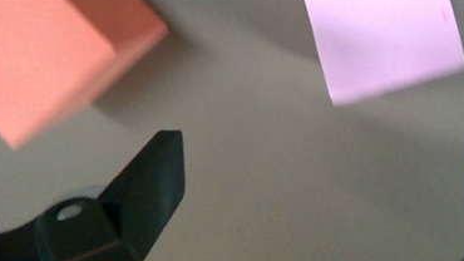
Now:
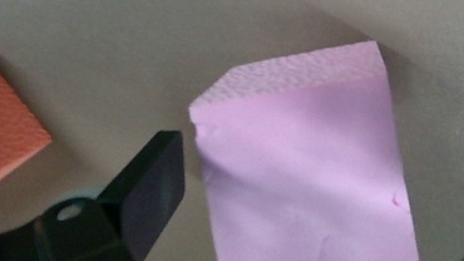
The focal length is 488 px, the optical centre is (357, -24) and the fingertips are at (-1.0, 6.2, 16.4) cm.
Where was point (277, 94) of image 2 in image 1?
out of view
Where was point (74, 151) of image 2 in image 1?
[188, 36]
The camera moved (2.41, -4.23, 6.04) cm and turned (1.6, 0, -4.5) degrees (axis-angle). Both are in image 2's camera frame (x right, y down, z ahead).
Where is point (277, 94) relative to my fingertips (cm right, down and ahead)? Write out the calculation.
In image 1: out of view, so can't triangulate
Depth ≈ 14.6 cm
Right of the camera = (x − centre x) × depth / focal length = (277 − 357) × 14.6 / 488 = -2.4 cm
Down from the camera = (y − centre y) × depth / focal length = (94 − (-24)) × 14.6 / 488 = 3.5 cm
From the fingertips = (right, down, depth) − fingertips = (-2.4, 3.5, 14.6) − (-1.0, 6.2, 16.4) = (-1.4, -2.7, -1.8) cm
Would closing now pinch that exact spot? no
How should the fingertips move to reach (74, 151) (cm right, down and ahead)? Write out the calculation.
In image 1: (188, 36)
Lens distortion: small
Corrected for the turn = (188, 36) rotated by (-1.6, 0, 4.5) degrees = (183, 36)
Disparity in y = 36 − 151 = -115 px
Pixels from centre = 36 − (-24) = 60 px
Depth = (focal length × move down − pixels from centre × move ahead) / disparity = (488 × (-4.23) − 60 × 6.04) / (-115) = (-2064.24 − 362.4) / (-115) = -2426.64 / (-115) = 21.1 cm
Right of the camera = (x − centre x) × depth / focal length = (74 − 357) × 21.1 / 488 = -12.2 cm
Down from the camera = (y − centre y) × depth / focal length = (151 − (-24)) × 21.1 / 488 = 7.6 cm
From the fingertips = (right, down, depth) − fingertips = (-12.2, 7.6, 21.1) − (-1.0, 6.2, 16.4) = (-11.2, 1.4, 4.7) cm
Would closing now pinch that exact spot? no
